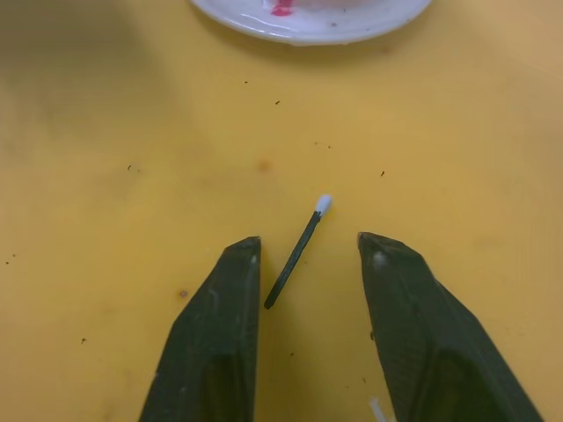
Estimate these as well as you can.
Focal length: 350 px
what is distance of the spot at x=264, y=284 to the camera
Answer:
~10.2 centimeters
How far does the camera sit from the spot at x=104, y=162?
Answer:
~11.8 centimeters
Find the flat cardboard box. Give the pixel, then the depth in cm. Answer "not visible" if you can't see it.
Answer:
not visible
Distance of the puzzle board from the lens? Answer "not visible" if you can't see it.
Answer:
not visible
